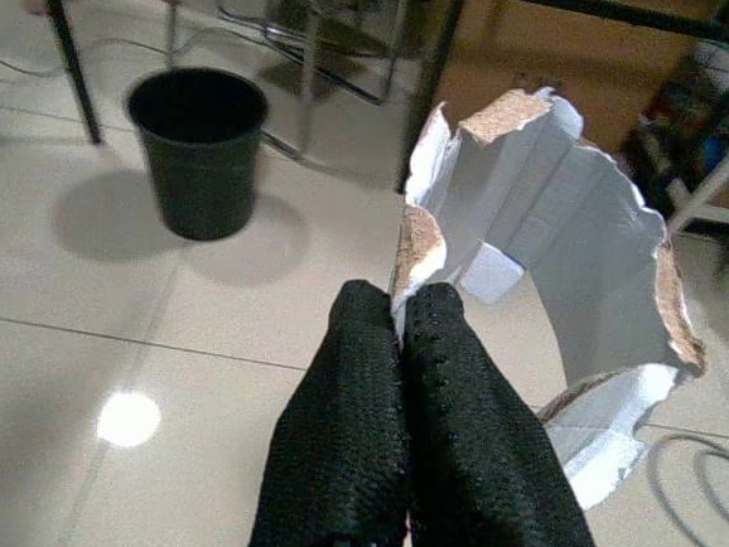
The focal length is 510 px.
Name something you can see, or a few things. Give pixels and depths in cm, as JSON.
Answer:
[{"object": "bin", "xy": [201, 150], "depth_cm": 81.6}]

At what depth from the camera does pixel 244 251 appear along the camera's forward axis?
100.1cm

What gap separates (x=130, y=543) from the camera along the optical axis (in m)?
0.68

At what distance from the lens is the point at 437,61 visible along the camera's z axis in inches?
36.85

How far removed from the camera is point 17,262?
902 mm

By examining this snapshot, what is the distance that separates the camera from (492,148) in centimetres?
12.9

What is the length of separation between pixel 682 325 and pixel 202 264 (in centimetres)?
93.6

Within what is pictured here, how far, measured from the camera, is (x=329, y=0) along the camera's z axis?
0.91 meters

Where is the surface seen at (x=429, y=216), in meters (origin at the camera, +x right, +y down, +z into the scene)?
(0.012, -0.010, 0.093)

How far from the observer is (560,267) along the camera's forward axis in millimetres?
154

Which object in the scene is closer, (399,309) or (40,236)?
(399,309)

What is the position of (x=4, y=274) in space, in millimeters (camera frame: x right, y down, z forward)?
(-631, 1, 885)

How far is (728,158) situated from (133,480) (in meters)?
1.25

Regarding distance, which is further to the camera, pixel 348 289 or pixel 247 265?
pixel 247 265

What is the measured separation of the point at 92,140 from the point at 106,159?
0.205 feet

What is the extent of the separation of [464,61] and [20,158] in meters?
0.96

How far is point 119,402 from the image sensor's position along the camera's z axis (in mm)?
791

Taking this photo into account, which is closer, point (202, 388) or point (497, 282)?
point (497, 282)
